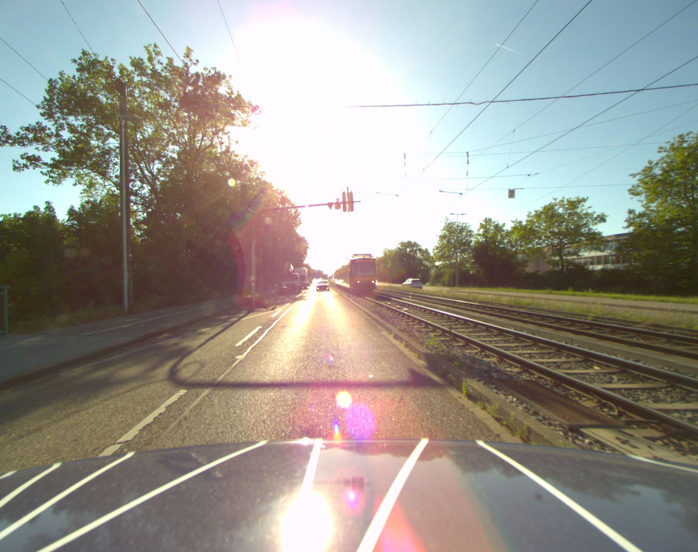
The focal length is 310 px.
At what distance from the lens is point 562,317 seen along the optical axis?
12.2 m

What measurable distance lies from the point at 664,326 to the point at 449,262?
59372mm

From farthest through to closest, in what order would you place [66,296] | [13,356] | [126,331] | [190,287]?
[190,287] > [66,296] > [126,331] > [13,356]

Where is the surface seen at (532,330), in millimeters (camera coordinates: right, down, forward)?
(4886, 1487, 8963)

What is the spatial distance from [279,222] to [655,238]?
134 feet

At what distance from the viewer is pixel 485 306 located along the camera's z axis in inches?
623

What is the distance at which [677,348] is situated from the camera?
25.2 ft

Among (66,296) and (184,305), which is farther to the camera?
(184,305)

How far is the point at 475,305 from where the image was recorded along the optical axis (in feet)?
59.2

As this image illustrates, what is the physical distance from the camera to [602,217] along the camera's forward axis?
3967 cm

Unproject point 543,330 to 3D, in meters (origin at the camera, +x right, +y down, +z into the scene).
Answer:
(5.54, 1.59, 9.64)

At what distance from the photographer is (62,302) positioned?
42.4ft

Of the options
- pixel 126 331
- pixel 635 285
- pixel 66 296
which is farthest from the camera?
pixel 635 285

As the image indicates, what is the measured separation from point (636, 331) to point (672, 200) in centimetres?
2914

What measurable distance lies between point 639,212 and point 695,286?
9.14m

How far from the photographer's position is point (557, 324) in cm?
1116

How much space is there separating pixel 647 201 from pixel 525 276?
65.2 ft

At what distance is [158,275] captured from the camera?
688 inches

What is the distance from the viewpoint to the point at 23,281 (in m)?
11.9

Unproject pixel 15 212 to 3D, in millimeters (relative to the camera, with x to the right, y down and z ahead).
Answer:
(-51099, -9730, 43008)

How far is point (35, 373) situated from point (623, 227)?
4562cm

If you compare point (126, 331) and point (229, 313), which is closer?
point (126, 331)
